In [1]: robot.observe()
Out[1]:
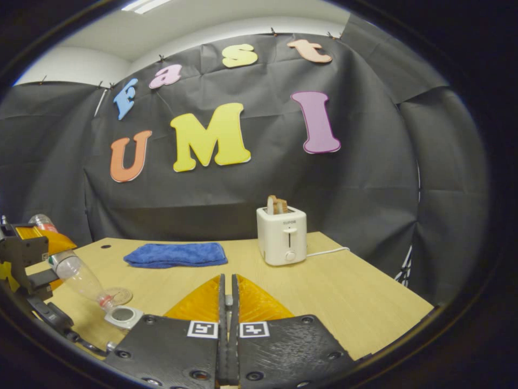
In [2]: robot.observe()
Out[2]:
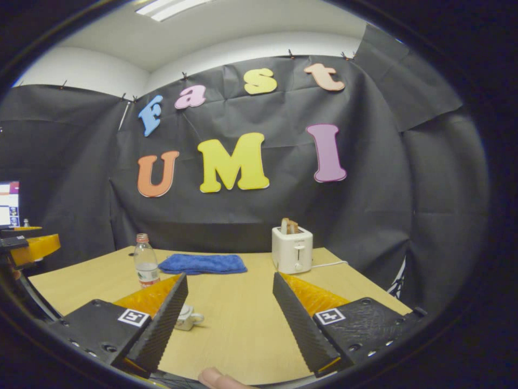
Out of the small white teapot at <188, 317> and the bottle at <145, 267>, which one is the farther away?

bottle

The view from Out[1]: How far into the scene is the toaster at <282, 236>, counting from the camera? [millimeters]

443

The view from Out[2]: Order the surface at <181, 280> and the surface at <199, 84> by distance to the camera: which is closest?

surface at <181, 280>

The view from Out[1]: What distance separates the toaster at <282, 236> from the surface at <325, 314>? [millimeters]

257

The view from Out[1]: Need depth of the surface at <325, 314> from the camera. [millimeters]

226

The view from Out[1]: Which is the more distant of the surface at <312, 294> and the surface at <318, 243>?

surface at <318, 243>

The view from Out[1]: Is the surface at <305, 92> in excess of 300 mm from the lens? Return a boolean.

true

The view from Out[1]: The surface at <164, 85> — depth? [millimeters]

739

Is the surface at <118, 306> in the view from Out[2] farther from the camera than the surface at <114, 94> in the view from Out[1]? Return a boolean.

false

